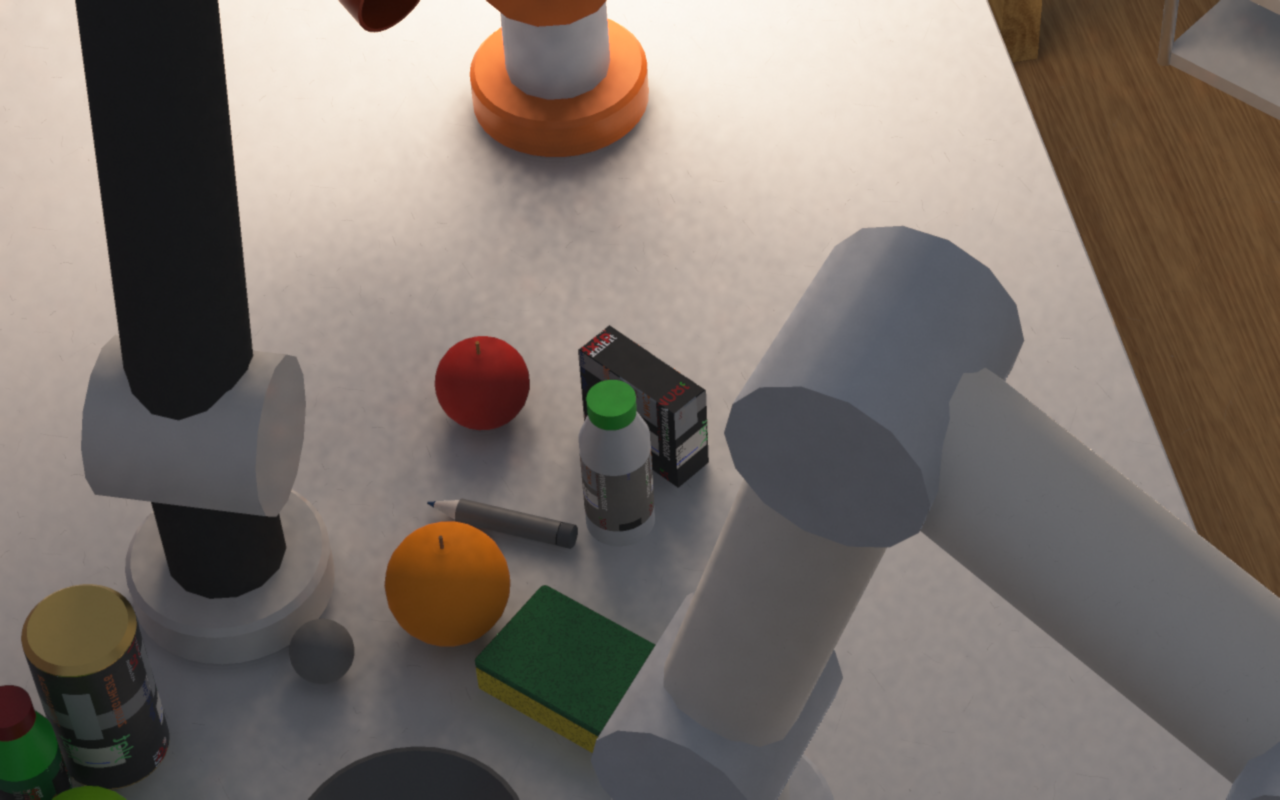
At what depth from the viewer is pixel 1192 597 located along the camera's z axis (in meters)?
1.22

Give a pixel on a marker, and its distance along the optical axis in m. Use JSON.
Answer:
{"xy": [509, 522], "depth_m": 1.799}

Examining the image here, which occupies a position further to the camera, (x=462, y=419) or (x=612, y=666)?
(x=462, y=419)

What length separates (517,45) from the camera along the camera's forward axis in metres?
2.01

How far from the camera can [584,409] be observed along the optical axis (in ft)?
6.10

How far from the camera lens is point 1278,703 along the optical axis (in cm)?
120.4

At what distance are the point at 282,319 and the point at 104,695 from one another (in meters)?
0.40

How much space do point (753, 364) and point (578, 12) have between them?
0.28 metres

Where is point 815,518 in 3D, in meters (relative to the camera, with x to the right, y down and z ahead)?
(0.079, 0.054, 1.285)

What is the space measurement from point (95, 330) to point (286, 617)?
1.045 ft

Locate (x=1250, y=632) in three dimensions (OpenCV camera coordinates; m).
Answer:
(0.261, 0.099, 1.213)

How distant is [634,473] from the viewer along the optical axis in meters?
1.75

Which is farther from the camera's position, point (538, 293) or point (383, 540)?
point (538, 293)

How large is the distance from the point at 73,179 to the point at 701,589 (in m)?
0.79

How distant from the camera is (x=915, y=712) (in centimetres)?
170.5

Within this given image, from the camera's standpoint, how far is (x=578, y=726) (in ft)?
5.52

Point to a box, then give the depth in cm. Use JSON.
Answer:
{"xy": [656, 401], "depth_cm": 178.4}

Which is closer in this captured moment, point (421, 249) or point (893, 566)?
point (893, 566)

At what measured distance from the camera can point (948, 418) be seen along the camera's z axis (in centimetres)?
124.2
